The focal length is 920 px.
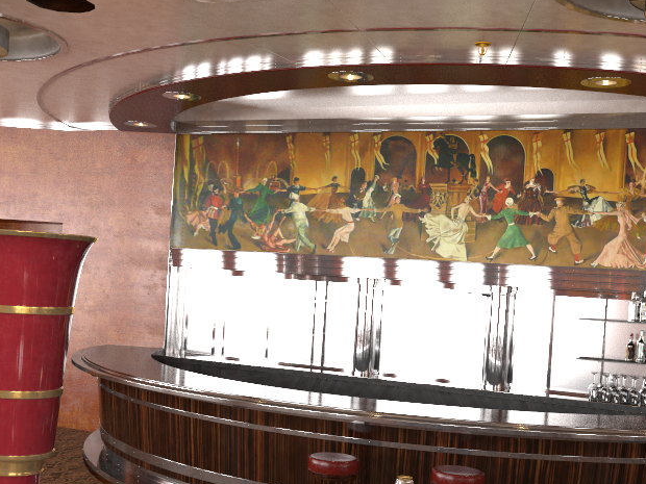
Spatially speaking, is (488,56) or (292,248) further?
(292,248)

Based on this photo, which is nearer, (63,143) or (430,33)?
(430,33)

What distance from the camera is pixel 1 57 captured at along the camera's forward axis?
23.5 ft

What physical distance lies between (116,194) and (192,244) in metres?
1.08

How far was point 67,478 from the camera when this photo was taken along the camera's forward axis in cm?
825

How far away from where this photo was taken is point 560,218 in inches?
357

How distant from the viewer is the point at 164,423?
7.58 meters

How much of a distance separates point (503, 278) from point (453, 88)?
1.92 m

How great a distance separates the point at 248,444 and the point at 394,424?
4.29 ft

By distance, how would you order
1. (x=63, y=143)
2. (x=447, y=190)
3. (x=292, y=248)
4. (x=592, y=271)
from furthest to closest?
(x=63, y=143), (x=292, y=248), (x=447, y=190), (x=592, y=271)

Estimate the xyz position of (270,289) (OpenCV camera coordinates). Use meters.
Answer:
(-0.60, 0.54, 10.44)

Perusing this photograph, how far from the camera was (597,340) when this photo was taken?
9.04 meters

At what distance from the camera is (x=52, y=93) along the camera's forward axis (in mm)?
9005

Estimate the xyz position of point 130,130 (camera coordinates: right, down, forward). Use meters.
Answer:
(-2.22, -1.28, 10.70)

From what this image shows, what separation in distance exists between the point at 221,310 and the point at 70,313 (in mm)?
8210

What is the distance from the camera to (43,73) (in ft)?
26.6

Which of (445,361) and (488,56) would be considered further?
(445,361)

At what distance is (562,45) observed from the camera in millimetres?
6291

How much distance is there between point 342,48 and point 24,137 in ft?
18.8

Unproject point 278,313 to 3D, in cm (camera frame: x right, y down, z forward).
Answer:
(-50, 81, 1039)

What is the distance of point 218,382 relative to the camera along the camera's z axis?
299 inches

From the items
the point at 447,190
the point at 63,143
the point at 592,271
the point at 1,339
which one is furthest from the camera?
the point at 63,143

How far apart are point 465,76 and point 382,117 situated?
2738 millimetres
